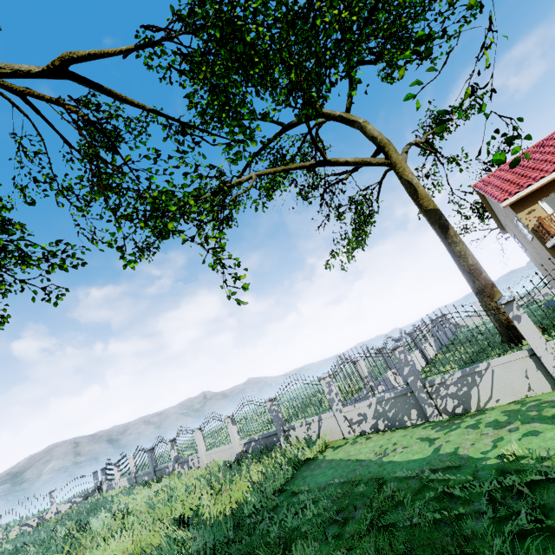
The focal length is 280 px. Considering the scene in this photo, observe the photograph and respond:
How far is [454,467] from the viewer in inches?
205

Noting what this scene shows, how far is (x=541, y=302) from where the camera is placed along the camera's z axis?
26.4 m

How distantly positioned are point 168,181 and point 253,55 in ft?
17.5

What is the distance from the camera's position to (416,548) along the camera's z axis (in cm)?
374

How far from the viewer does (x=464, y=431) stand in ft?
21.4

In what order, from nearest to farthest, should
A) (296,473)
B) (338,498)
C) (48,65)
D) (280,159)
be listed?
(338,498) < (48,65) < (296,473) < (280,159)

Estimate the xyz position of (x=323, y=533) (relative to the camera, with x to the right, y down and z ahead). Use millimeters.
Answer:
(818, 4606, 4988)

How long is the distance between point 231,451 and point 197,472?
308cm

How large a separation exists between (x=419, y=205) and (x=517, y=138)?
42.5 feet

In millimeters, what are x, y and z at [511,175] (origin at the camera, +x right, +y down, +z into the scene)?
(14172, -6179, 16828)

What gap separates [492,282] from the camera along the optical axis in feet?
47.2

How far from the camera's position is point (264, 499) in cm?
745

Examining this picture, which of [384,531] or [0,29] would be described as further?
[0,29]

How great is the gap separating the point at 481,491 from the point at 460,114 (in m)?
5.66

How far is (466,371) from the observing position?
794cm

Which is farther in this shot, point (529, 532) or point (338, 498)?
point (338, 498)

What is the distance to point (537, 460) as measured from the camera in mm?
4402

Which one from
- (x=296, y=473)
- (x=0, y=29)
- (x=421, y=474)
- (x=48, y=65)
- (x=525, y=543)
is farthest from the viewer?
(x=0, y=29)

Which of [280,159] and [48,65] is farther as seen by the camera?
[280,159]

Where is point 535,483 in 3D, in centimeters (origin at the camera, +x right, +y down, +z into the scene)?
(367, 293, 395)

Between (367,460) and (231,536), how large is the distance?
12.2 ft

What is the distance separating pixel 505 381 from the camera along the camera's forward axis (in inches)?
292

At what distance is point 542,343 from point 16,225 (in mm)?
15871
